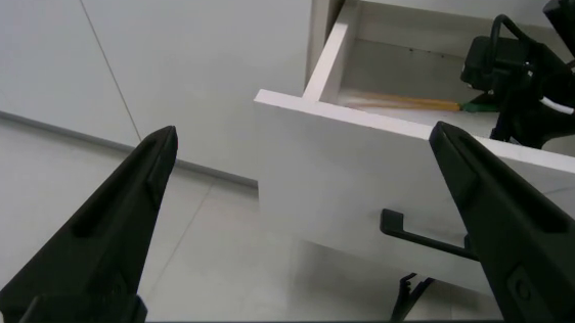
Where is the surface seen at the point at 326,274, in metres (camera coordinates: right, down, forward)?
(0.083, 0.241, 0.716)

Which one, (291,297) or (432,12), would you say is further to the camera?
(291,297)

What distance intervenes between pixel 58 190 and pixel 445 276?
0.88 meters

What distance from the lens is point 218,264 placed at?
28.65 inches

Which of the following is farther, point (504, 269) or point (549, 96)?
point (549, 96)

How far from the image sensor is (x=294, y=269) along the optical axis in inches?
28.43

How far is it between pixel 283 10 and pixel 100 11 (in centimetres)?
31.9

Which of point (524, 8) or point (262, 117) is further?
point (524, 8)

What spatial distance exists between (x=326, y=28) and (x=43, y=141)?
88.7cm

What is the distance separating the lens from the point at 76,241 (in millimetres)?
75

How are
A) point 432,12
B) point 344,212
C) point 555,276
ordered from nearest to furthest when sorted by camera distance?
point 555,276 < point 344,212 < point 432,12

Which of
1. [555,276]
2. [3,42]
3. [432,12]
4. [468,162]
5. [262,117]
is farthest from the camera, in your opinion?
[3,42]

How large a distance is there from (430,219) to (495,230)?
253 millimetres

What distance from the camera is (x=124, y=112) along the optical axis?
0.71m

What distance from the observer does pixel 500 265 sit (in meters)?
0.09

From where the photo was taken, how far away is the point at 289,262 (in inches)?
28.79

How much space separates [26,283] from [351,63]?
0.61 meters

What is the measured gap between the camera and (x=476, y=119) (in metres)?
0.53

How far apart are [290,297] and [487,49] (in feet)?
1.84

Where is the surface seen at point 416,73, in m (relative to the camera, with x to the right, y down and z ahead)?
(0.233, -0.160, 0.605)

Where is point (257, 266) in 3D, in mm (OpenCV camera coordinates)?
(-66, 227, 725)

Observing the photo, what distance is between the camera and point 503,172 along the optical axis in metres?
0.10

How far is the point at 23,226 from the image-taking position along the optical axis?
775 mm
